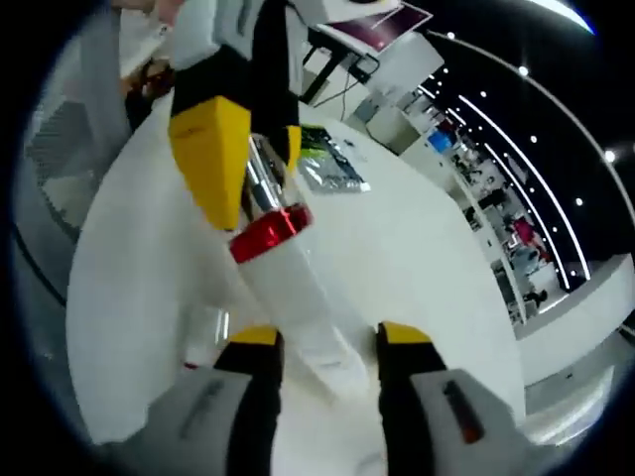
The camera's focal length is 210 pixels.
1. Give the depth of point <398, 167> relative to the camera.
about 534 millimetres
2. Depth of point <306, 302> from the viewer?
about 89 millimetres
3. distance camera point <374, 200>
about 318 millimetres
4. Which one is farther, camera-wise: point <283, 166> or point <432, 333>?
point <432, 333>
